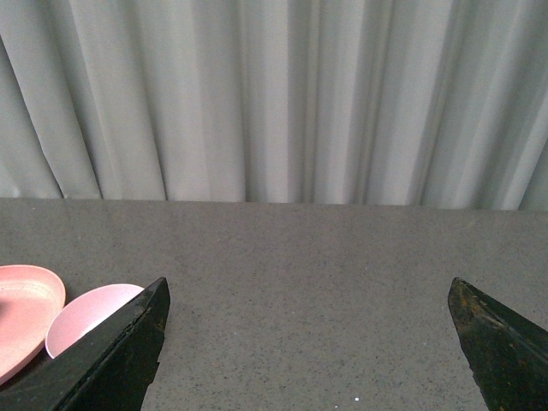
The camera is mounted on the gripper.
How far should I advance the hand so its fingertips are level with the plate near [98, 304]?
Around 0.246 meters.
